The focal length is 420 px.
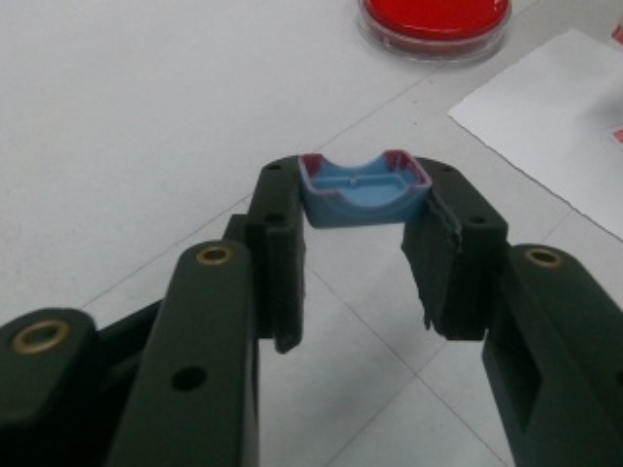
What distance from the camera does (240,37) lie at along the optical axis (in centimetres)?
22.9

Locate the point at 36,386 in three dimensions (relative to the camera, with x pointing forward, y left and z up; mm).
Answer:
(48, 31, -17)

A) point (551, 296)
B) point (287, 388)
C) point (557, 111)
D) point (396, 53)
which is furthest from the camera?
point (396, 53)

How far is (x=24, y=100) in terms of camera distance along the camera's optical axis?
0.685 feet

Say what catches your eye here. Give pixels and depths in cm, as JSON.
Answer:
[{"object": "small blue cap", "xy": [363, 187], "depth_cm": 8.2}]

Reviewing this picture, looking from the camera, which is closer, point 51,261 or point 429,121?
point 51,261

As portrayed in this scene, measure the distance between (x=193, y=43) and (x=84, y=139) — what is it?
8.0cm

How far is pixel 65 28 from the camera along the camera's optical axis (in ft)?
0.790

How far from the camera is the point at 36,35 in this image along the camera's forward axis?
237mm

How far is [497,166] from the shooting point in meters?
0.174

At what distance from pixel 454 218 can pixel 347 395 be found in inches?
3.04

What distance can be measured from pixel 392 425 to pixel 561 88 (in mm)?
175

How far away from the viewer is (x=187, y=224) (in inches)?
6.52

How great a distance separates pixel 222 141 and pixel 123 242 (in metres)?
0.061

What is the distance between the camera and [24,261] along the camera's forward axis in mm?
160

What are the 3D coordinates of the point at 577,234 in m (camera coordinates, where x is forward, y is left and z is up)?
(0.155, -0.100, 0.000)

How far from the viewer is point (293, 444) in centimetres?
12.2

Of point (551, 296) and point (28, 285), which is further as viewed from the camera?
point (28, 285)
